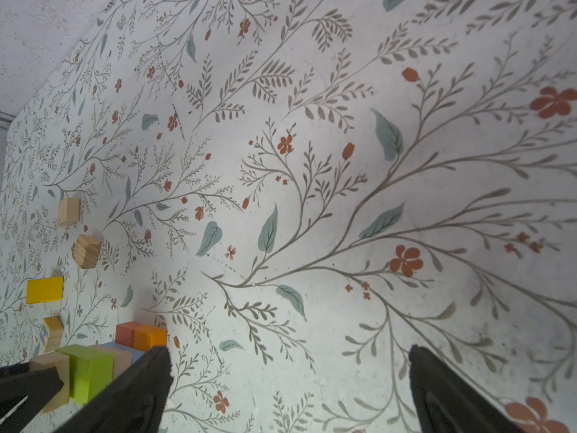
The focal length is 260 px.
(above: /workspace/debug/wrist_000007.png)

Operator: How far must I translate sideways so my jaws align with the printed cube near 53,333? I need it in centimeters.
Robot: 30.3 centimeters left
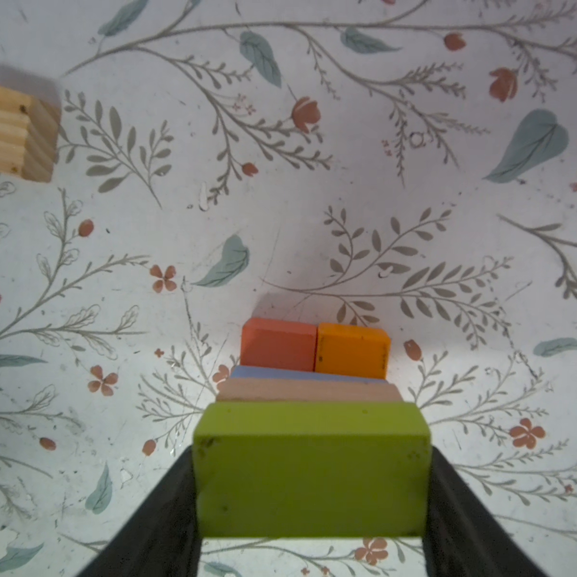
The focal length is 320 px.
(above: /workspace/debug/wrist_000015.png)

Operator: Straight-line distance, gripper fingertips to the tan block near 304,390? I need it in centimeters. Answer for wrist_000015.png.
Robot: 2.0 centimeters
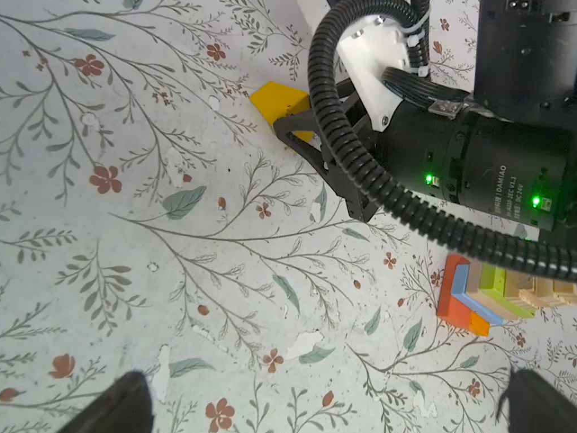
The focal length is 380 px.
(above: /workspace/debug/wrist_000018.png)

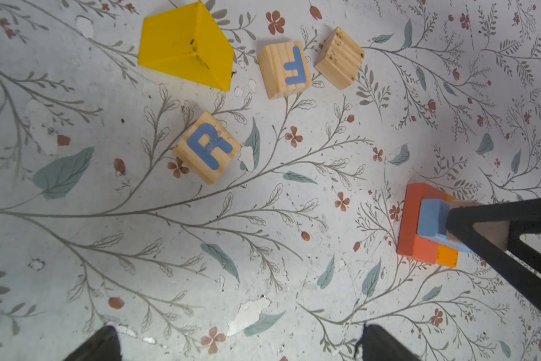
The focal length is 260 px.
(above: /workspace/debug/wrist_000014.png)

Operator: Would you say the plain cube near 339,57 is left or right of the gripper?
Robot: right
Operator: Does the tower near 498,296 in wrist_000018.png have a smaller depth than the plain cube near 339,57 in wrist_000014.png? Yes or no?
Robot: no
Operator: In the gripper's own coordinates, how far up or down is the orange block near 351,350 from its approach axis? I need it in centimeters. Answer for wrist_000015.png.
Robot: 0.8 centimeters up
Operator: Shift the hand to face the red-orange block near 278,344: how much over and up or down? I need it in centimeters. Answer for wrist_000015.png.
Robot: 1.2 centimeters left; 1.0 centimeters up
